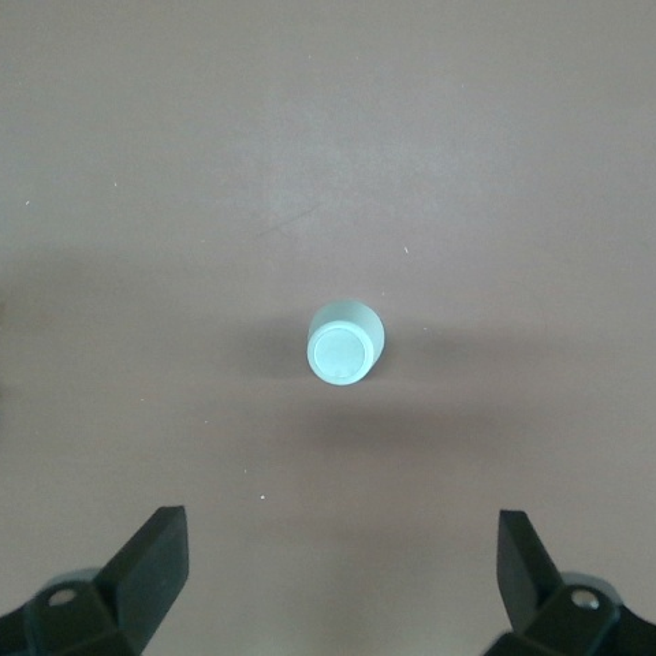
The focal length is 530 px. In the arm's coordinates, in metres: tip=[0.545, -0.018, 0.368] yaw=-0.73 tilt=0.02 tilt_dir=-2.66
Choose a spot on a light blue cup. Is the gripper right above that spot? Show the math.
Light blue cup: pixel (345, 338)
Where the gripper would land: (369, 355)
Gap right in the picture ≈ -0.020 m
Gap up in the picture ≈ 0.015 m
Picture right, in the arm's axes = (cos(yaw), sin(yaw)) = (cos(-0.73), sin(-0.73)) = (0.745, -0.667)
Picture up, in the arm's axes = (-sin(yaw), cos(yaw)) = (0.667, 0.745)
Move = gap right × picture right + gap up × picture up = -0.020 × (0.745, -0.667) + 0.015 × (0.667, 0.745) = (-0.005, 0.025) m
Target = tip + move = (0.545, -0.018) + (-0.005, 0.025) = (0.540, 0.007) m
Distance to move = √((-0.005)² + 0.025²) = 0.025 m
Lined up (within 0.02 m)? 0.025 ≥ 0.02, so no
